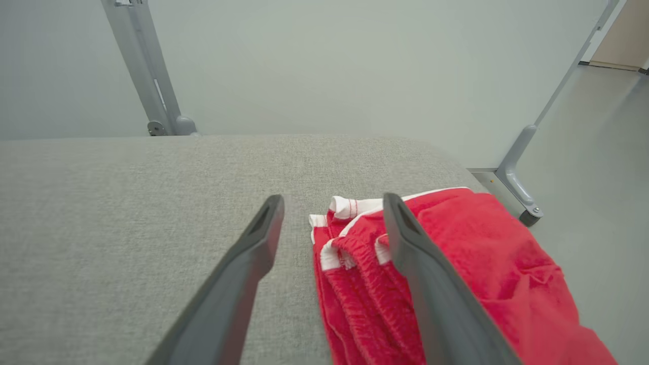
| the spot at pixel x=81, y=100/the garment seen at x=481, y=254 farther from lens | spot at pixel x=81, y=100 |
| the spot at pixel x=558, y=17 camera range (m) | 0.509 |
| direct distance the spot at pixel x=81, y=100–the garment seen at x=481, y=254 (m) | 0.755 |
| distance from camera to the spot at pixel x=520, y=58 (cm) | 56.5 |
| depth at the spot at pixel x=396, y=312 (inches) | 5.4 |
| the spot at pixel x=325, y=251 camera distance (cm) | 16.3 |
